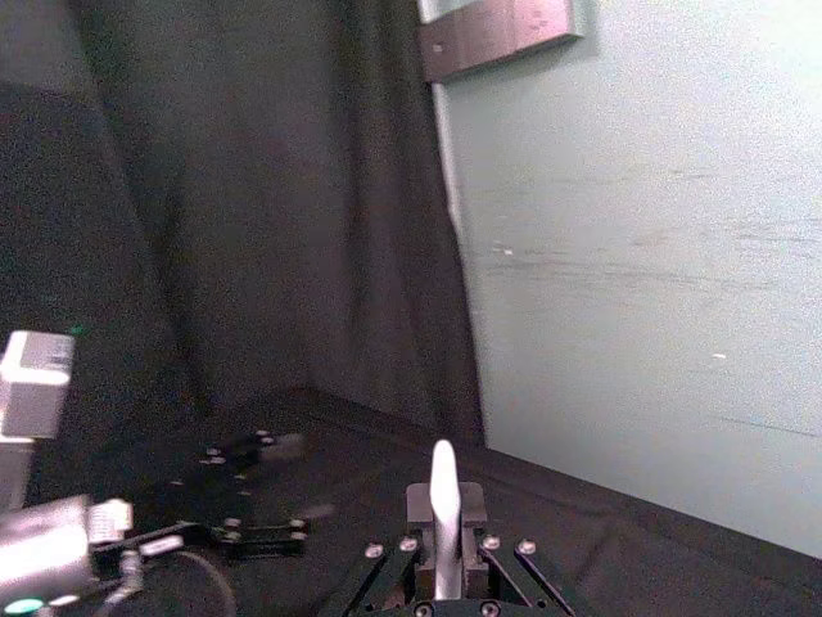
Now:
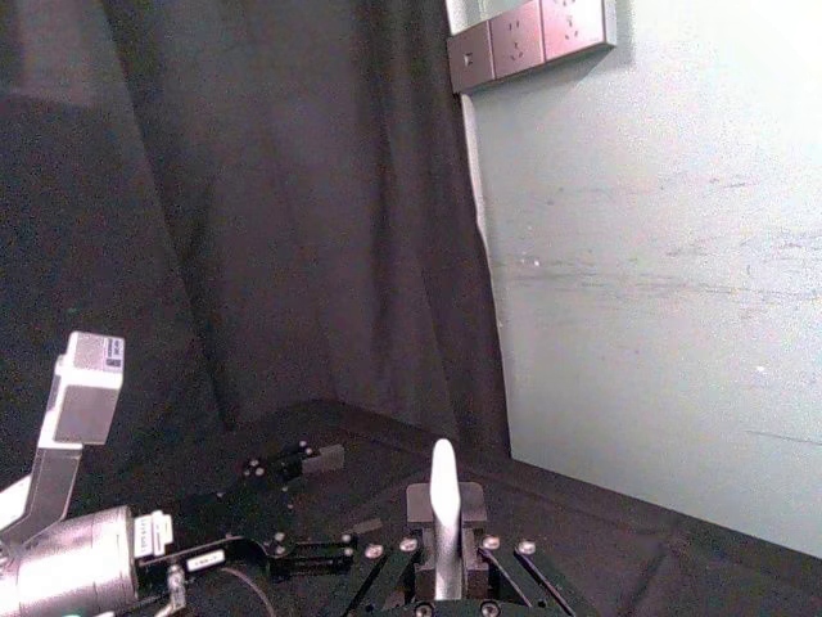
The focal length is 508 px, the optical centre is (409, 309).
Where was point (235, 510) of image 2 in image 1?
[192, 498]
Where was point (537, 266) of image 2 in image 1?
[509, 255]
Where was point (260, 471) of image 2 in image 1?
[218, 459]
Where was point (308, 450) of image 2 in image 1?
[268, 439]
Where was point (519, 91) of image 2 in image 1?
[490, 81]
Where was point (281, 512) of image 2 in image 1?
[238, 499]
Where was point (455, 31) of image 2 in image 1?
[425, 20]
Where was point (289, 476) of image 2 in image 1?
[247, 464]
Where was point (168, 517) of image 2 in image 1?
[129, 504]
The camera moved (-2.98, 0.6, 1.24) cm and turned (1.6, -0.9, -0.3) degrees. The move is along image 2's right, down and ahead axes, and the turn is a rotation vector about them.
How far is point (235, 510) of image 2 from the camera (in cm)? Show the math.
Match in image 1: (192, 498)
Lens distortion: small
With the camera's turn undone = (192, 498) rotated by (-1.6, 0.9, 0.3) degrees = (198, 512)
Parallax in x = 198 - 235 = -37 px
Pixels from centre = 198 - 409 = -211 px
Depth = (focal length * move right - pixels from centre * move ahead) / parallax = (508 * (-2.98) - (-211) * 1.24) / (-37) = (-1513.84 - (-261.64)) / (-37) = -1252.2 / (-37) = 33.8 cm
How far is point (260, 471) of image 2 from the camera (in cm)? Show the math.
Match in image 1: (218, 459)
Lens distortion: small
With the camera's turn undone = (218, 459) rotated by (-1.6, 0.9, 0.3) degrees = (225, 473)
Parallax in x = 225 - 260 = -35 px
Pixels from centre = 225 - 409 = -184 px
Depth = (focal length * move right - pixels from centre * move ahead) / parallax = (508 * (-2.98) - (-184) * 1.24) / (-35) = (-1513.84 - (-228.16)) / (-35) = -1285.68 / (-35) = 36.7 cm
